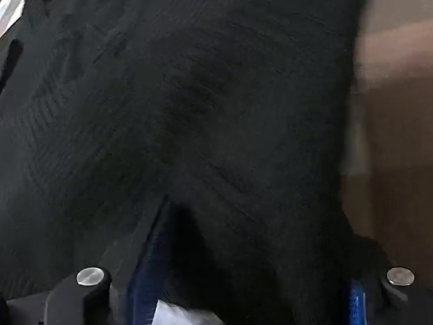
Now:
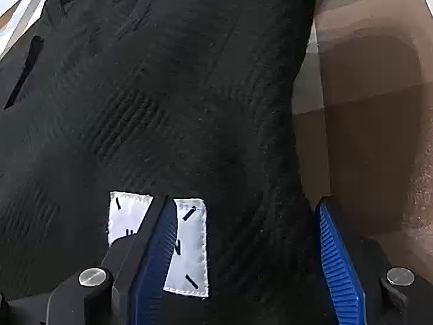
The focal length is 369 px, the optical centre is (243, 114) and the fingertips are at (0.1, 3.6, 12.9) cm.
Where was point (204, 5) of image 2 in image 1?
[211, 18]
